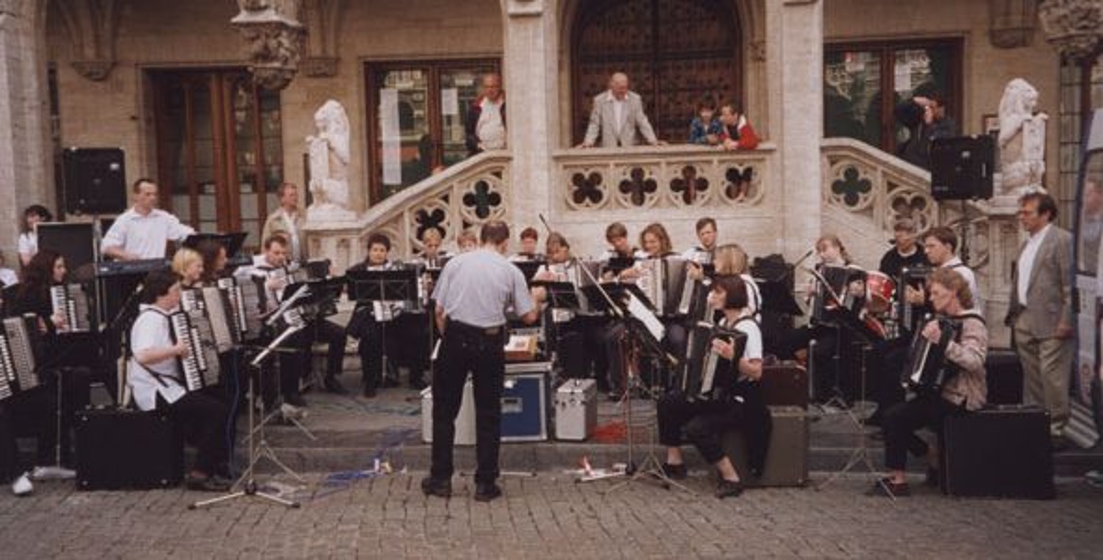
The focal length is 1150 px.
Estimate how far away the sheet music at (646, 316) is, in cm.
863.3
